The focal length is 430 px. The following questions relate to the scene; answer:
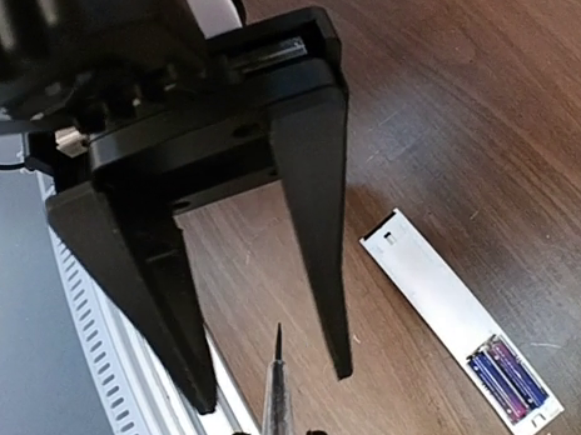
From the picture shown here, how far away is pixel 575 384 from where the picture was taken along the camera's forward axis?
0.632ft

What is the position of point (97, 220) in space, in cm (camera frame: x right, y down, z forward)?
(-5.3, 0.1, 10.9)

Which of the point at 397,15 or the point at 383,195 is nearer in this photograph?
the point at 383,195

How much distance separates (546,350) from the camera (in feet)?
0.674

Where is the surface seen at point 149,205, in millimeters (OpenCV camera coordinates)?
(-48, -4, 140)

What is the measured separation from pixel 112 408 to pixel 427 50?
37.9 cm

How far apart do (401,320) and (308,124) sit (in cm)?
17.3

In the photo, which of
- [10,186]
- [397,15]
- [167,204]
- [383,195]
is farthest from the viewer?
[10,186]

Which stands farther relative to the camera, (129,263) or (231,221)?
(231,221)

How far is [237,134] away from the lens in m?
0.117

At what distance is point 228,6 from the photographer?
0.439 ft

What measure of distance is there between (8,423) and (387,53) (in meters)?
0.530

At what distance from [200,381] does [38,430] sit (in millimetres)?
354

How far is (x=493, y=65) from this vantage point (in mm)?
261

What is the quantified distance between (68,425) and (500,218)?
39.6cm

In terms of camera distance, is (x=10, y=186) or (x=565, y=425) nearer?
(x=565, y=425)

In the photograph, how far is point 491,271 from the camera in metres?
0.231

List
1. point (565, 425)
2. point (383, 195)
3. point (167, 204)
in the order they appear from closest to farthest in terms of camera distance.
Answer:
1. point (167, 204)
2. point (565, 425)
3. point (383, 195)

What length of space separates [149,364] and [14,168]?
1.106 feet

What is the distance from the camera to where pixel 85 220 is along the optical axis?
10.9cm

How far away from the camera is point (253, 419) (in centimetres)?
26.5

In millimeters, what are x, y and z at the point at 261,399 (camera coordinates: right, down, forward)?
(-19, 122, 267)

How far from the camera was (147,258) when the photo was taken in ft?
0.421
